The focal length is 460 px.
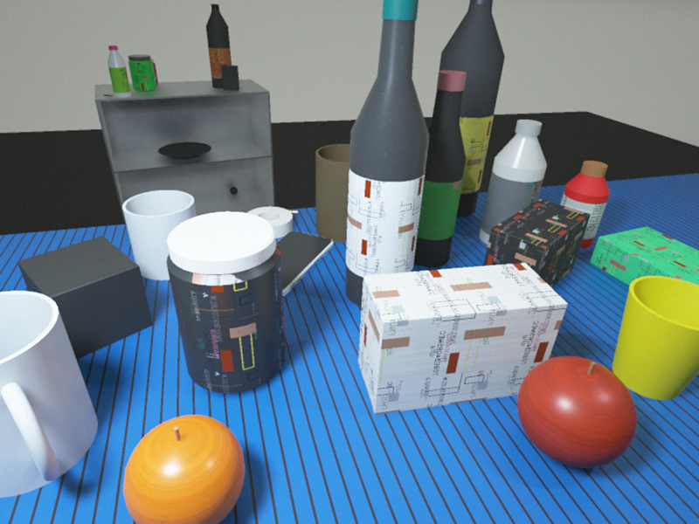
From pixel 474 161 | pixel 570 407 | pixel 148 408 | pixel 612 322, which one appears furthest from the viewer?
pixel 474 161

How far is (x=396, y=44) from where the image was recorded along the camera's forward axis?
1.281 feet

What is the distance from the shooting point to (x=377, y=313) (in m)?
0.34

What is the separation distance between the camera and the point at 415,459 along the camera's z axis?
1.133 feet

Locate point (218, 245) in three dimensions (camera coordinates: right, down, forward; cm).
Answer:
(-9.7, -1.2, 34.1)

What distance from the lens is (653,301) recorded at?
428 mm

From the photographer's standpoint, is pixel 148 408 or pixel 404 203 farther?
pixel 404 203

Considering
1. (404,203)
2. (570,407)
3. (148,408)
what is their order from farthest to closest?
(404,203) → (148,408) → (570,407)

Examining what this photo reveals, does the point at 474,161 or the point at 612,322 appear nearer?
the point at 612,322

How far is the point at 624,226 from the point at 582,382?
1.647 ft

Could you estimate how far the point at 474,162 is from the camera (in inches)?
26.92

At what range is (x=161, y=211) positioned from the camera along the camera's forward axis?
1.887 feet

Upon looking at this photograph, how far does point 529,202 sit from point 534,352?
28.5cm

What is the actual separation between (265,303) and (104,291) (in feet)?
0.55

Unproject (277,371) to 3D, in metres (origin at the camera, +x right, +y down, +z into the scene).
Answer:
(-0.065, 0.098, 0.409)

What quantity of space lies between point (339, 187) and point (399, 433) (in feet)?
1.10

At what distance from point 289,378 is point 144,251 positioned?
243 mm

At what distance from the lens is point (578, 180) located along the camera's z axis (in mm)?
622

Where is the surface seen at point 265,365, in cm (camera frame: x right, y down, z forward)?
(-7.2, 8.8, 38.9)

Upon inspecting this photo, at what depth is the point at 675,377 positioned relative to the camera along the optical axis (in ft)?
1.27

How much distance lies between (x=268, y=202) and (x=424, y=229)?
1781 millimetres

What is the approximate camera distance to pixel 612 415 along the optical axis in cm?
30.7
